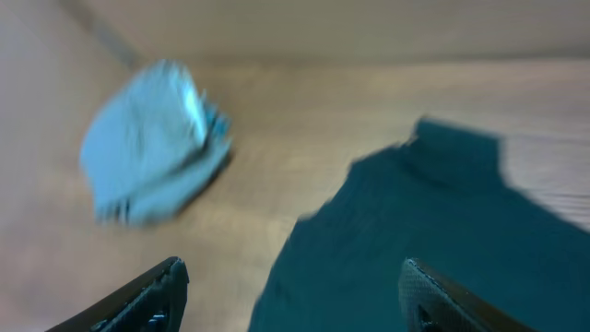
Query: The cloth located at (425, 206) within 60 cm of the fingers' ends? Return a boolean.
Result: True
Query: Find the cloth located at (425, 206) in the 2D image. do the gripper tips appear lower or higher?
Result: Lower
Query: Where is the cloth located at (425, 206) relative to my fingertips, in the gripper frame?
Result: Right: 20.1 cm, then down: 17.5 cm, then forward: 31.7 cm
